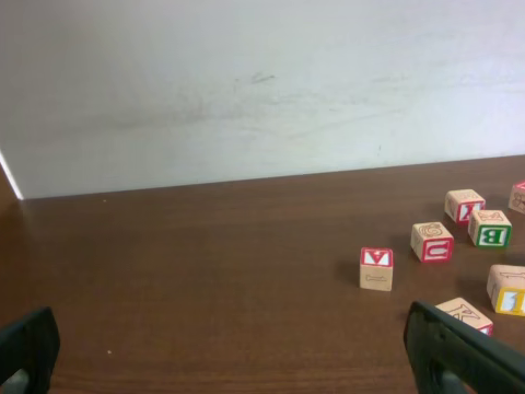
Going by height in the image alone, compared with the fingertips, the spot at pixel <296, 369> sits lower.
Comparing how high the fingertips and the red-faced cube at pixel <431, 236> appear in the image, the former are lower.
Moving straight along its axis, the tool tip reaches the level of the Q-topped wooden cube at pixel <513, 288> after 16.2 cm.
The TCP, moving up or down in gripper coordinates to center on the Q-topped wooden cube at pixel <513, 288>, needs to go 12.6 cm down.
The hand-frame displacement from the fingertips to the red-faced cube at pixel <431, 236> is 20.7 cm to the right, 12.7 cm down and 24.5 cm forward.
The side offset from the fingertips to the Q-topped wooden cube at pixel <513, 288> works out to 23.6 cm to the right.
